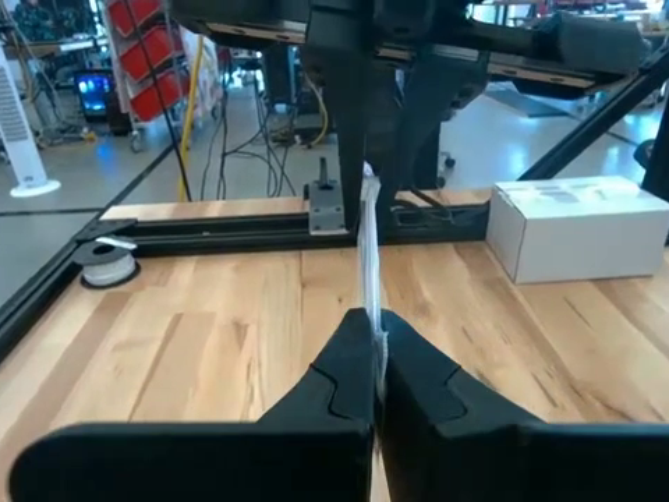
Prompt: In this picture, how far from the camera is pixel 491,366 (metres)?
Response: 0.379 m

Prompt: In this picture, how far from the camera is pixel 184,328 (metres)?
Response: 0.439 m

Prompt: In this picture, how far from the camera is pixel 265,24 (metres)?
Response: 0.188 m

Prompt: In this picture, how far from the camera is pixel 73,222 (metres)?
Response: 2.573 m

Prompt: In this picture, how far from the camera is pixel 388,88 (metres)?
Response: 0.204 m

